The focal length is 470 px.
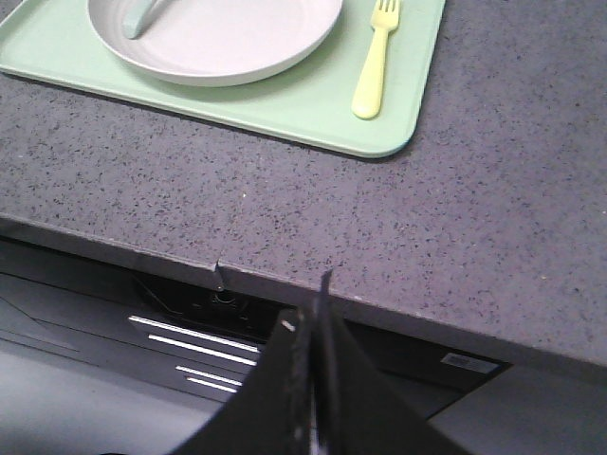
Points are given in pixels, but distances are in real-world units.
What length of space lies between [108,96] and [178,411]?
33.95 inches

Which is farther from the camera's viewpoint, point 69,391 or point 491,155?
point 69,391

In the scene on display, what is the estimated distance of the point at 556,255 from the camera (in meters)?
0.31

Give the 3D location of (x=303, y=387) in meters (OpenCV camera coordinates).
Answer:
(0.000, 0.030, 0.082)

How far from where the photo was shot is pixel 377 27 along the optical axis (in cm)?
42.6

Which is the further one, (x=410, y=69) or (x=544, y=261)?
(x=410, y=69)

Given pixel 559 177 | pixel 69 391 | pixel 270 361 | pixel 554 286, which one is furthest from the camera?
pixel 69 391

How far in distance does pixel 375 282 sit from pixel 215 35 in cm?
27.1

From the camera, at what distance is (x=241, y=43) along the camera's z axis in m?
0.42

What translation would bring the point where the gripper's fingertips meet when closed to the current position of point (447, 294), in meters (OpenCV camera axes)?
(0.091, 0.018, 0.184)

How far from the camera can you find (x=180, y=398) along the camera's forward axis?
106.1 centimetres

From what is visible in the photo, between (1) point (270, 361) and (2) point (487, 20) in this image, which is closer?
(1) point (270, 361)

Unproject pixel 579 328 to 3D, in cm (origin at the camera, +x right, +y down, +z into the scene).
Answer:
(17.1, 6.9, 28.8)

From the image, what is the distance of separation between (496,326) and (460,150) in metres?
0.14

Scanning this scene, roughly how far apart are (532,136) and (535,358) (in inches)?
6.70

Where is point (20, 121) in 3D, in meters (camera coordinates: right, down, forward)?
(-0.224, -0.076, 0.377)

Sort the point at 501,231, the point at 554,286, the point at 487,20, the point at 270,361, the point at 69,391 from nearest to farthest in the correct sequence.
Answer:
the point at 270,361 < the point at 554,286 < the point at 501,231 < the point at 487,20 < the point at 69,391

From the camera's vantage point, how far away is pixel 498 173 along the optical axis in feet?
1.15

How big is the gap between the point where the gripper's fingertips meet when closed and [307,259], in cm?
19.7

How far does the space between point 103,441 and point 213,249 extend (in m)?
0.92

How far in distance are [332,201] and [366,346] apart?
151 millimetres

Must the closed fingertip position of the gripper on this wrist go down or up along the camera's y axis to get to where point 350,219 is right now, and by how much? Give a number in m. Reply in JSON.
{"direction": "up", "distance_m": 0.030}

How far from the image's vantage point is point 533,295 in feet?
0.98

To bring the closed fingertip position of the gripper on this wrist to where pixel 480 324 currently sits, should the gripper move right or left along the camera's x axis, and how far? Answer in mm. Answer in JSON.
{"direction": "right", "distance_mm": 108}

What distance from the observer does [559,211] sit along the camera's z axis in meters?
0.33

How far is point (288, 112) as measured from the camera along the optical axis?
379mm

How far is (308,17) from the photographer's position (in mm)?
438
